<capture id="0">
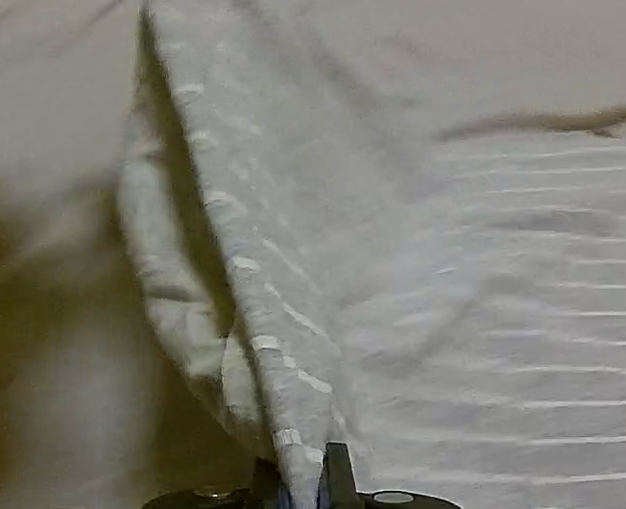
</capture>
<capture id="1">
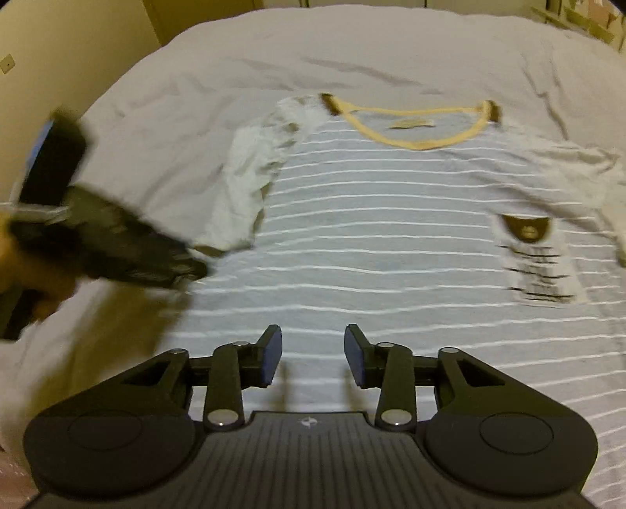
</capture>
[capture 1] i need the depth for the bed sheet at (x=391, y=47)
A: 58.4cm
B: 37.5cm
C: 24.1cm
B: 37.5cm
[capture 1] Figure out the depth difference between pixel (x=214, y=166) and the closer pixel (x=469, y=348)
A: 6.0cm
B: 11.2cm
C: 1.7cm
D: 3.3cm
B: 11.2cm
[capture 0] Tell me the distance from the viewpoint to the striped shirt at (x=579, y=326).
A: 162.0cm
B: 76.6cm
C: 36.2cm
C: 36.2cm
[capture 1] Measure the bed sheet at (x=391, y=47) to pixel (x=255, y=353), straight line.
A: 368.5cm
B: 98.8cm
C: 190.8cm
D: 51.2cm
D: 51.2cm
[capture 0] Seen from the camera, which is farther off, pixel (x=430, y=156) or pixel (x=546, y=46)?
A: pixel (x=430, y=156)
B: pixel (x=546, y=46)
B: pixel (x=546, y=46)
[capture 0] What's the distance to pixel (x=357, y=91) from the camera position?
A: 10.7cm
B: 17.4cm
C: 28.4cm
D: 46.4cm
D: 46.4cm
